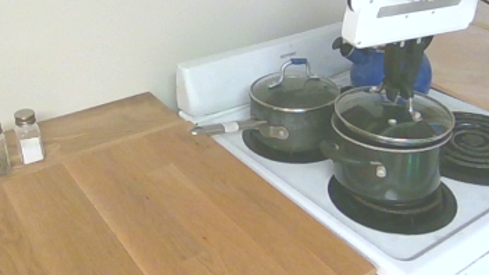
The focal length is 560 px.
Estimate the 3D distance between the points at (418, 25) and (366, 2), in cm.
9.9
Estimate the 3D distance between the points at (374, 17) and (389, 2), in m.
0.027
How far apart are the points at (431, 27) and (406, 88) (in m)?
0.094
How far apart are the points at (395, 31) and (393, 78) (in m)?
0.083
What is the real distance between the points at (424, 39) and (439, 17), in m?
0.036
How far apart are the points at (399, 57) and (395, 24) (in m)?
0.058
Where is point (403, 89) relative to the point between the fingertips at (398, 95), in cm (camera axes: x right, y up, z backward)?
0.5, 0.8, 0.9
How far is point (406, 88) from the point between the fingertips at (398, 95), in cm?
1.9
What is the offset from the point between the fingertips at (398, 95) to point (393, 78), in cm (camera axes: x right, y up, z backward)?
-1.4, 2.4, 2.2
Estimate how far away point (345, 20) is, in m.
0.725
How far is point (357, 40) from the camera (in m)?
0.714
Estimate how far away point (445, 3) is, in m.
0.743
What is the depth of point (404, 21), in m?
0.728
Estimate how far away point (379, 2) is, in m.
0.700
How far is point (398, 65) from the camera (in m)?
0.765
